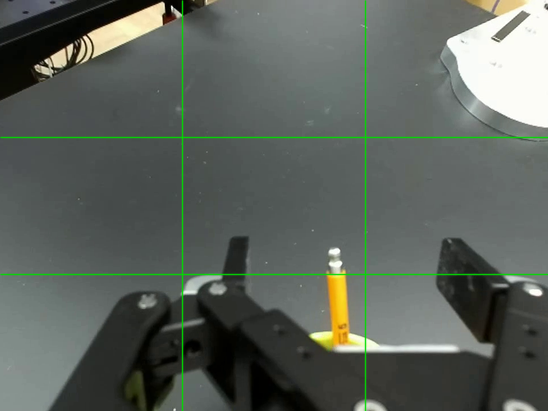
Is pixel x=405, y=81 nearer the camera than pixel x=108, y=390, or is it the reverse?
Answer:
Pixel x=108, y=390.
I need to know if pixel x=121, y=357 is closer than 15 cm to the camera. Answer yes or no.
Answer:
yes
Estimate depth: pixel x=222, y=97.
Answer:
Pixel x=222, y=97 sits about 42.3 cm away.
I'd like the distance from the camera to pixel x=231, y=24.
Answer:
Its depth is about 49.6 cm.
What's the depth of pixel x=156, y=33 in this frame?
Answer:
It's 47.3 cm away.
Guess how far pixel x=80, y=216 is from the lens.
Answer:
The camera is 32.9 cm from pixel x=80, y=216.
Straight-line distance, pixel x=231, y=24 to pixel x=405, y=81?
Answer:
They're about 21.2 cm apart.
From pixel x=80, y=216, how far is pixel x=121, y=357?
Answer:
approx 26.8 cm
